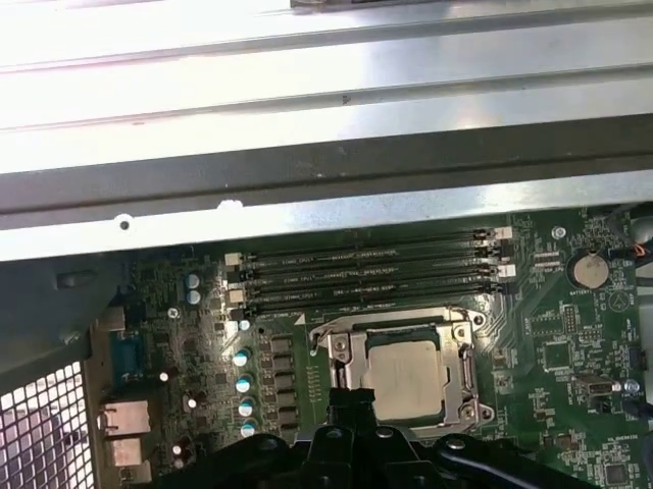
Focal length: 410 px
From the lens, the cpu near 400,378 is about 22.8 cm away.
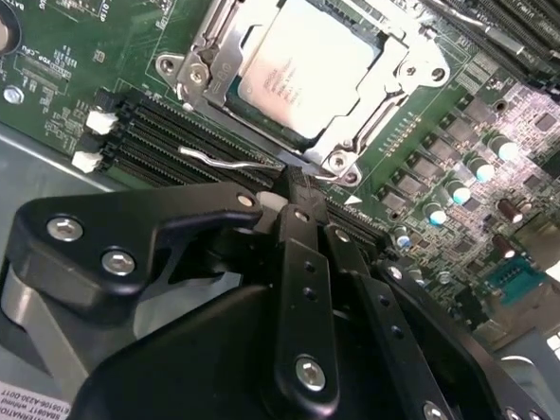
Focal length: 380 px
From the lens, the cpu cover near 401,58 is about 14.3 cm away.
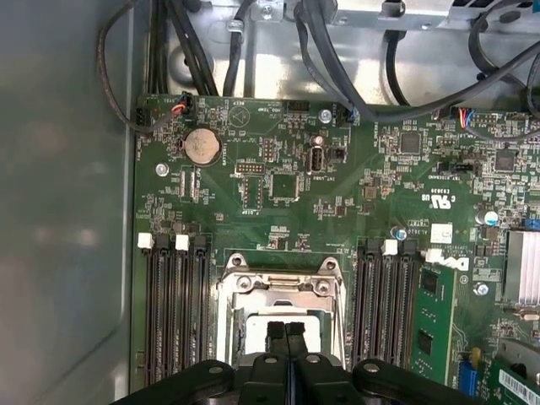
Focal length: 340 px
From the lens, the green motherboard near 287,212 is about 19.9 cm away.
